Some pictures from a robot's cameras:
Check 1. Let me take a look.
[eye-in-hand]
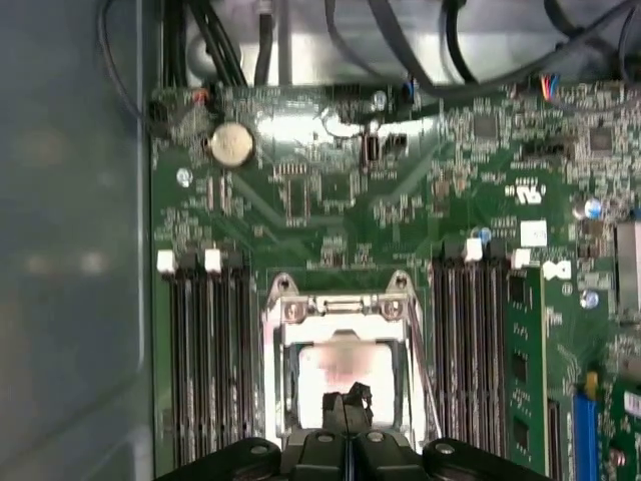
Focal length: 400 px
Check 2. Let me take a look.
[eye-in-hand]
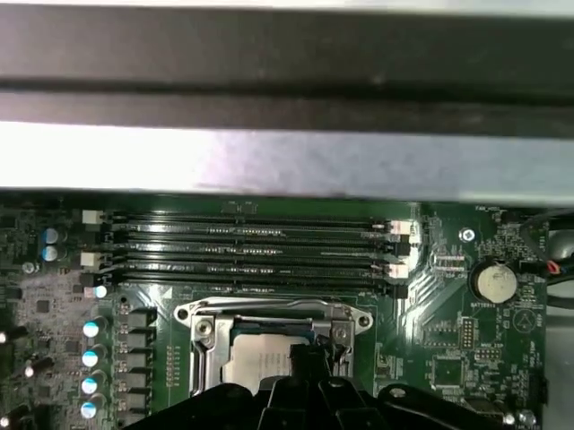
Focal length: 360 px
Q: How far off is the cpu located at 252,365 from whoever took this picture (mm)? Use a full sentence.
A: In this image, the depth of the cpu located at 252,365 is roughly 180 mm.
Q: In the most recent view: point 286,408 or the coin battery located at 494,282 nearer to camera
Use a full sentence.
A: Of point 286,408 and the coin battery located at 494,282, the one in front from the camera's view is point 286,408.
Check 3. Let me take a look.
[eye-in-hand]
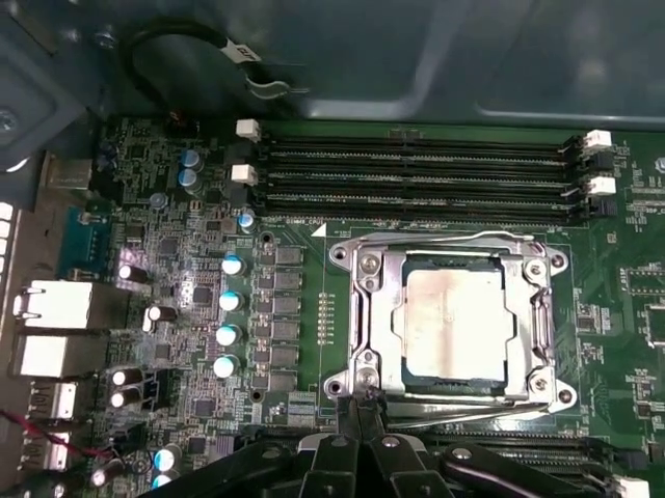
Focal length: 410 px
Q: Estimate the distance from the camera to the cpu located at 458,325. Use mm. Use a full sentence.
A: The camera's distance to the cpu located at 458,325 comes out to 167 mm.
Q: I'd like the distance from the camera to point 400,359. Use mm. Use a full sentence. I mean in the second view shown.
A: From the lens, point 400,359 is about 187 mm away.
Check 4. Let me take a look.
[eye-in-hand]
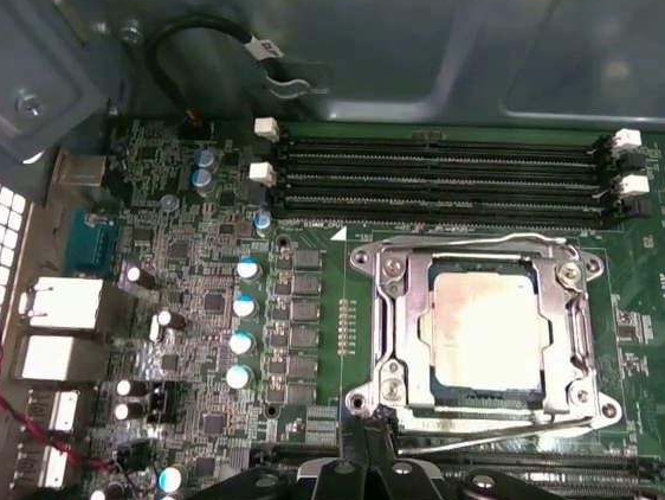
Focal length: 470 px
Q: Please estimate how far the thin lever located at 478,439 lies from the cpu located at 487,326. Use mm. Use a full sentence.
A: From the thin lever located at 478,439 to the cpu located at 487,326 it is 42 mm.
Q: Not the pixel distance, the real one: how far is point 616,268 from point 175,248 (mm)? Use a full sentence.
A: The actual distance between point 616,268 and point 175,248 is close to 184 mm.
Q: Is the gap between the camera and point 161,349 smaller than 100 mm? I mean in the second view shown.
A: no
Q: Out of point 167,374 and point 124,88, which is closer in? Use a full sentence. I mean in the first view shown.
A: For point 167,374 versus point 124,88, closer to the camera is point 124,88.
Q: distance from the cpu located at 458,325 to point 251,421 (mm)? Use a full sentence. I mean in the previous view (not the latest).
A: The 3D distance between the cpu located at 458,325 and point 251,421 comes to 93 mm.
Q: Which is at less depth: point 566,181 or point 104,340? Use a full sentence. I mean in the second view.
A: Between point 566,181 and point 104,340, the one closer to the camera is point 566,181.
